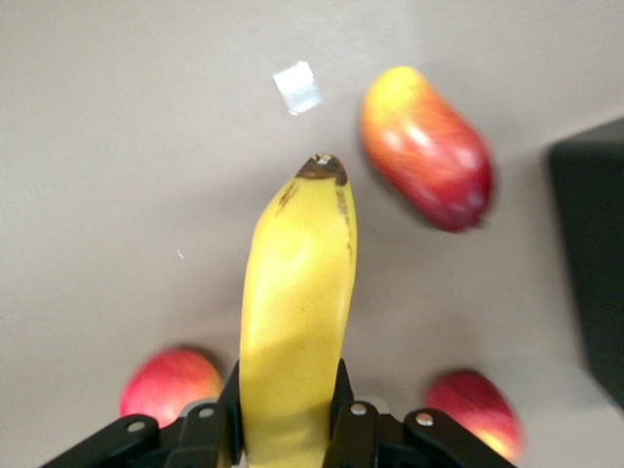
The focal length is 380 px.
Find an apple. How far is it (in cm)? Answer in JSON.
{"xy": [473, 410], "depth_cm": 29.5}
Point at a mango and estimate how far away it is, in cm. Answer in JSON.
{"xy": [426, 146], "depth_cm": 23.5}
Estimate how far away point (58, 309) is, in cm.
32.7
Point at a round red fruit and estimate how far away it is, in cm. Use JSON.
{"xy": [172, 385], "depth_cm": 28.8}
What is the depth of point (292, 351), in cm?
12.0
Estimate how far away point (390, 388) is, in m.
0.349
